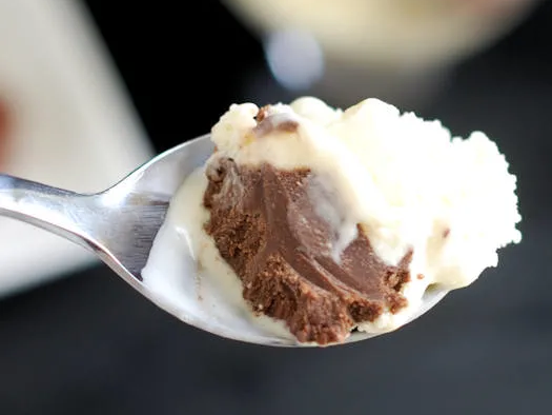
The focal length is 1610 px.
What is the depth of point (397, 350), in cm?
34.5
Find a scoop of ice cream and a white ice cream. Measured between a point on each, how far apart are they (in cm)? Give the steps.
Scoop of ice cream: pixel (352, 212), depth: about 23.0 cm
White ice cream: pixel (373, 190), depth: about 23.1 cm
Difference in the image plane: about 0.4 cm
Depth difference = 23.1 - 23.0 = 0.1 cm
Total distance = sqrt(difference in the image plane^2 + depth difference^2) = sqrt(0.4^2 + 0.1^2) = 0.4 cm
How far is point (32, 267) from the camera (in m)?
0.32
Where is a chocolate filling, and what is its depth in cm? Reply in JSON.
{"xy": [297, 252], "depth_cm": 23.1}
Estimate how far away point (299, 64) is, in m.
0.35
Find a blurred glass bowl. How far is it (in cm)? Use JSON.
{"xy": [375, 11], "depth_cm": 34.6}
